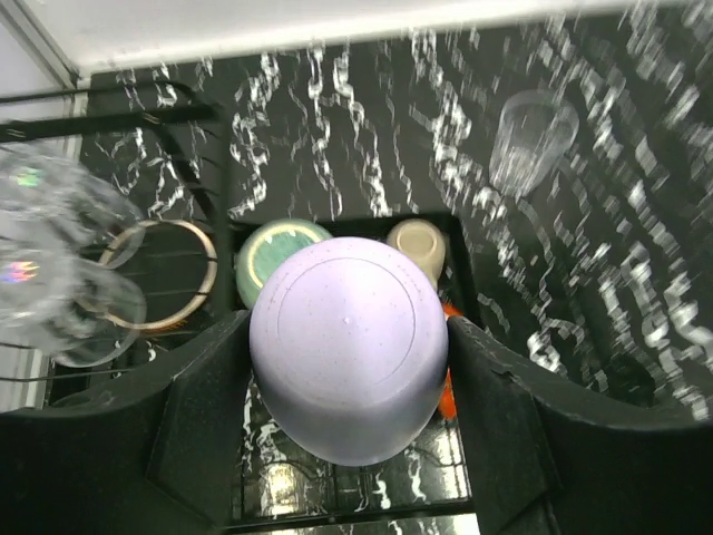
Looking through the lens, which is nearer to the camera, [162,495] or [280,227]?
[162,495]

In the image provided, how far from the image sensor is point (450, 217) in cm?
46.2

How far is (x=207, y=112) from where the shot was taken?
0.29 m

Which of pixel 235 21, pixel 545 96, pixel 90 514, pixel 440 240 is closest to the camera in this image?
pixel 90 514

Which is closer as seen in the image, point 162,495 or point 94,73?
point 162,495

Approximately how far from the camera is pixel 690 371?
0.45 meters

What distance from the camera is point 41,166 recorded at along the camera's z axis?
0.835 ft

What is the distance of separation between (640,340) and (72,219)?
1.740 ft

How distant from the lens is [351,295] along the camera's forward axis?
12.0 centimetres

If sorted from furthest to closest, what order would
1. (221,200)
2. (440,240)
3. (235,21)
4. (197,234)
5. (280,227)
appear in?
(235,21) > (440,240) > (280,227) > (197,234) > (221,200)

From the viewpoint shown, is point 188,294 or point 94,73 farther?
point 94,73

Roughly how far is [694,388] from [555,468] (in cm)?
50.1

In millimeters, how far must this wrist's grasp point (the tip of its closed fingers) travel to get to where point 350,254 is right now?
33

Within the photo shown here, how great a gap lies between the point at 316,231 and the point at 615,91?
0.50 metres

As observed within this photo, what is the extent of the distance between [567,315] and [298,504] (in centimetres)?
34.5

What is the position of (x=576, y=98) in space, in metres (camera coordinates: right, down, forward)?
(0.309, -0.245, 0.609)

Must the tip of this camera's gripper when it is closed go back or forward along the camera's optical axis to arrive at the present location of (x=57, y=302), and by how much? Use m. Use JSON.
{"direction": "forward", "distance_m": 0.077}

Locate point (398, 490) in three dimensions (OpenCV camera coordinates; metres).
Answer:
(0.039, 0.211, 0.415)

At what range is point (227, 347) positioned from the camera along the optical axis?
11.2 cm

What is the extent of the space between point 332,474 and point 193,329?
0.644ft

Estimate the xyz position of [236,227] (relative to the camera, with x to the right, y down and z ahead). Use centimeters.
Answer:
(-11.9, -4.3, 42.5)

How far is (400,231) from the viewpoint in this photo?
440 mm

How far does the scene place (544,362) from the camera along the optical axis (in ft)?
1.51

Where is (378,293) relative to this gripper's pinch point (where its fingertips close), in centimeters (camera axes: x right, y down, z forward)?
(0.7, -1.3, -2.9)

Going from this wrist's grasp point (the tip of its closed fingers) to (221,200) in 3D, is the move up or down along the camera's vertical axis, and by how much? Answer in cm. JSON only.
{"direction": "up", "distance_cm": 6.3}

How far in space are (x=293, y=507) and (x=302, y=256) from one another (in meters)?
0.37

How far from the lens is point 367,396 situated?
0.11m
